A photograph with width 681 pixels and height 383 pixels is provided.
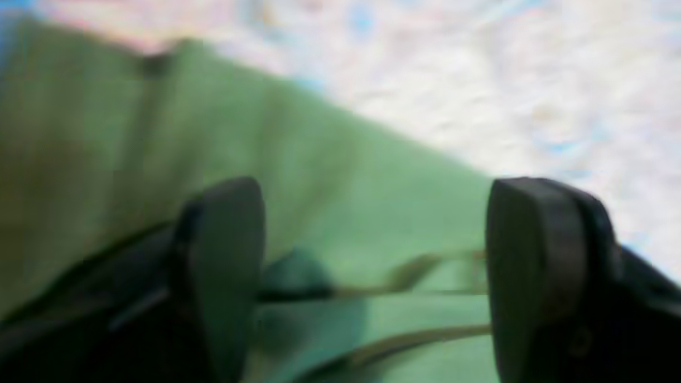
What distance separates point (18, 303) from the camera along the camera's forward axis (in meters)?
0.137

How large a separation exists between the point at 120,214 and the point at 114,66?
4.8cm

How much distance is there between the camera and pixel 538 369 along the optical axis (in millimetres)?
84

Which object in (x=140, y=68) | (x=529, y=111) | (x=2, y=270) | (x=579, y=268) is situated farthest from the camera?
(x=529, y=111)

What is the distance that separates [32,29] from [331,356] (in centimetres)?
13.3

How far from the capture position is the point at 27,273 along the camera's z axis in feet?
0.467

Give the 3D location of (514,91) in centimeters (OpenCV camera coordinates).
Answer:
(9.2, -5.2, 26.5)

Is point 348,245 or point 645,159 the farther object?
point 645,159

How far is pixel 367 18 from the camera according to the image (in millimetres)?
222

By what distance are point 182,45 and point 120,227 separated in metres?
0.066

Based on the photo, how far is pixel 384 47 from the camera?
224mm

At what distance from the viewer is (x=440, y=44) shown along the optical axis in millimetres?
242

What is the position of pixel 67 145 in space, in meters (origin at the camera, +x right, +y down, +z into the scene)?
(-0.077, -0.012, 0.156)

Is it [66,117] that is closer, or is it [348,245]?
[66,117]

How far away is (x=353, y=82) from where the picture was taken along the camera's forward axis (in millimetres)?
212

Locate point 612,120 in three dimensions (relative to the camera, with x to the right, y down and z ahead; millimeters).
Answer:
(173, -45, 312)

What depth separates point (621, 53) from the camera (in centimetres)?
33.0

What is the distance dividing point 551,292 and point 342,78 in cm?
15.0

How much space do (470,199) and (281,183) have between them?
3.56 inches

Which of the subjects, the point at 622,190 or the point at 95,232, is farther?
the point at 622,190

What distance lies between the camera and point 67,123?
0.515 feet

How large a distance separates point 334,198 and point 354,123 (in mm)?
32

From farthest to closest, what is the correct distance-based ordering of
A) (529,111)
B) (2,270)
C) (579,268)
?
1. (529,111)
2. (2,270)
3. (579,268)
